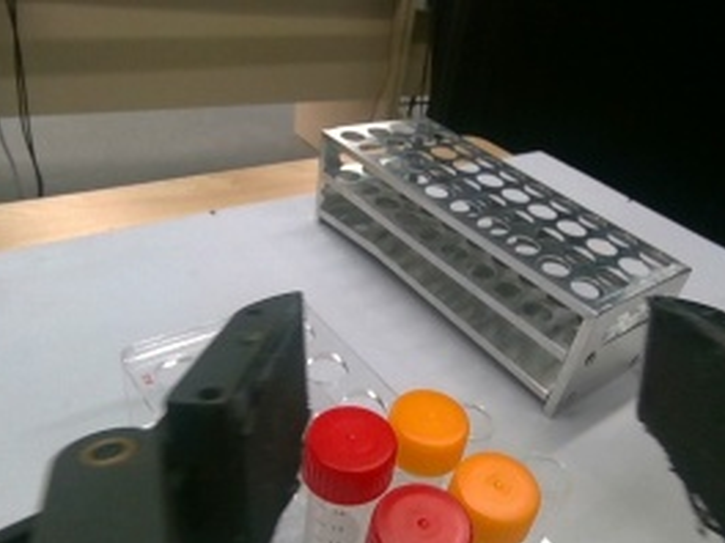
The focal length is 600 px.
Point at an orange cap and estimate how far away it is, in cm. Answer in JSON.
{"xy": [492, 486], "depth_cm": 13.5}
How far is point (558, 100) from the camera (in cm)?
138.2
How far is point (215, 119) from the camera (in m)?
2.412
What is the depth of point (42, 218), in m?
0.439
